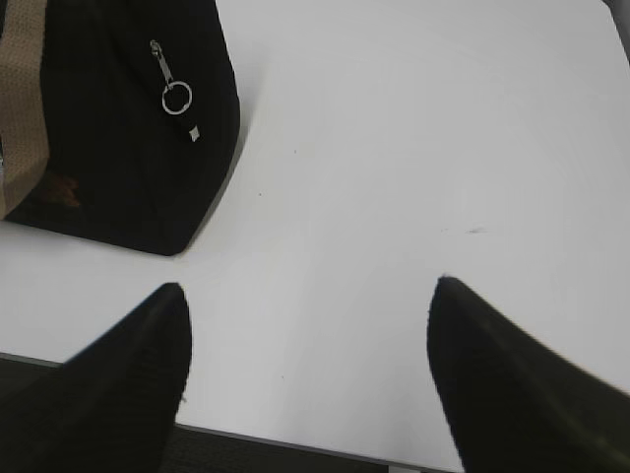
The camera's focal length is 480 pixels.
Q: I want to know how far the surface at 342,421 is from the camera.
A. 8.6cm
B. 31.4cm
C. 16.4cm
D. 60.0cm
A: B
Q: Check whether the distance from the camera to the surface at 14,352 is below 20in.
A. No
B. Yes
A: B
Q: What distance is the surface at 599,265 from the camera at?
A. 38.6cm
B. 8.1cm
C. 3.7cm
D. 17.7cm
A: A
